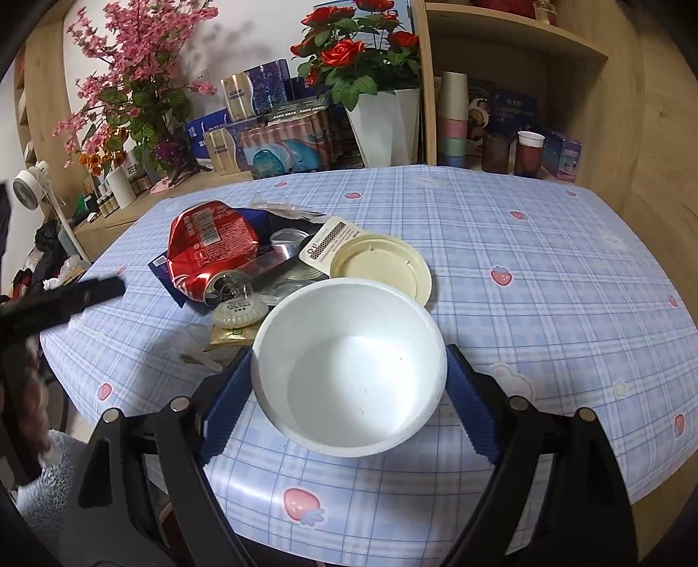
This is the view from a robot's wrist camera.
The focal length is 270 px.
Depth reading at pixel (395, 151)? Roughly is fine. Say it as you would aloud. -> Fifty-three centimetres
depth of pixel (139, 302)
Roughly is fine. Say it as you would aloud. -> Thirty centimetres
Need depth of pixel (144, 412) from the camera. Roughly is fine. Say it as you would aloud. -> Eighteen centimetres
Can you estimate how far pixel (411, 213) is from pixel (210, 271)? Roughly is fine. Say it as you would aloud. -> Twenty-seven centimetres
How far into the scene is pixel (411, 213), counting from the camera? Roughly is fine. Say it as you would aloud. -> Thirty-seven centimetres
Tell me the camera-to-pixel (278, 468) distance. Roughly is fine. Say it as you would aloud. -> Fifteen centimetres
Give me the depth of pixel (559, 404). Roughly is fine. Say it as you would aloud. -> Fourteen centimetres
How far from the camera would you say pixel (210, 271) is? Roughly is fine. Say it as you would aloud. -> Twenty-one centimetres
